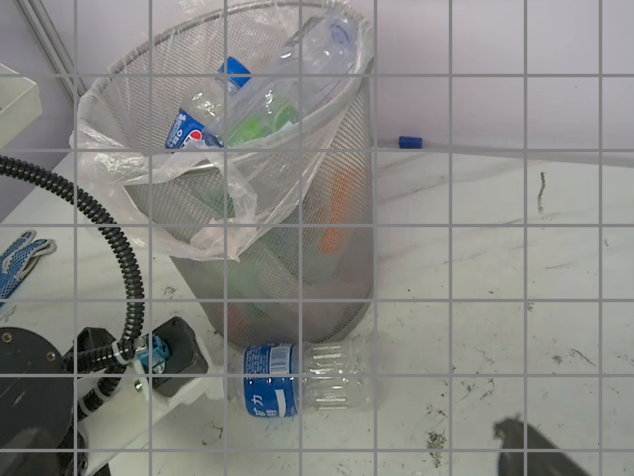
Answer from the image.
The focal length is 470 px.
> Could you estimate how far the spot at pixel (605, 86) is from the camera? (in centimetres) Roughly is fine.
59
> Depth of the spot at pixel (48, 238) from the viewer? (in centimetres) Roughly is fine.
72
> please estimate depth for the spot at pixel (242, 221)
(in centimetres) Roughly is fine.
33
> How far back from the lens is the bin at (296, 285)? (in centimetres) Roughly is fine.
43
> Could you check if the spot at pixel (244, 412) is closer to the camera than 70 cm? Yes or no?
Yes
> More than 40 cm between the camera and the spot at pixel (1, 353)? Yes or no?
No
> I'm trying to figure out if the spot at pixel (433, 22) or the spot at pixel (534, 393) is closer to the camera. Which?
spot at pixel (534, 393)
